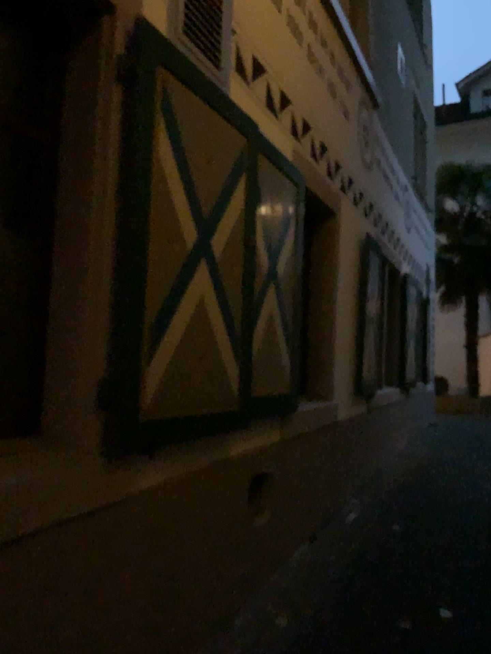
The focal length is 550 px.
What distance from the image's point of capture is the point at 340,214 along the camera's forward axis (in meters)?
4.57

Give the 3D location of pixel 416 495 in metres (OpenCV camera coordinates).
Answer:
(1.53, 1.56, 4.88)

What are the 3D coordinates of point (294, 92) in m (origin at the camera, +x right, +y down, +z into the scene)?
(0.32, -1.48, 3.57)

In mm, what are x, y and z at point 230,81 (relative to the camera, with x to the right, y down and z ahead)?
(-71, -1179, 2721)

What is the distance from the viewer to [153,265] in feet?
6.66

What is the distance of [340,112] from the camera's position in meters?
4.75

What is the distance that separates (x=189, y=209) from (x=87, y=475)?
1.07 meters

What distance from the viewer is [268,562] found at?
10.4ft

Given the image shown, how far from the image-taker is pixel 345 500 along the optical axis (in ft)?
15.0

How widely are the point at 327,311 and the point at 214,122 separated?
7.43 feet

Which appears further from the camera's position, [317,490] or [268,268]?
[317,490]

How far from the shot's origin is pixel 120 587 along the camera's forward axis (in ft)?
6.25

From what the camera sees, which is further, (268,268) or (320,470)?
(320,470)

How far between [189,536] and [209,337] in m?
0.86

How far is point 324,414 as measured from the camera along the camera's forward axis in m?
4.24

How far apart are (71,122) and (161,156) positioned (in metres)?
0.33

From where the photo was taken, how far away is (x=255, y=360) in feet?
9.18

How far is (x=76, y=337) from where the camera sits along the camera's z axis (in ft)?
6.01

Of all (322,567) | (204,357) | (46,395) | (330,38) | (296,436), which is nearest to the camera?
(46,395)

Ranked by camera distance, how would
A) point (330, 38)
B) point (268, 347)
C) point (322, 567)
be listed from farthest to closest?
1. point (330, 38)
2. point (322, 567)
3. point (268, 347)

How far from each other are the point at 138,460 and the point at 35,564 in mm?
534

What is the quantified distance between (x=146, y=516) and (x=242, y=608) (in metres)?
1.13

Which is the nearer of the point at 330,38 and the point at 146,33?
the point at 146,33
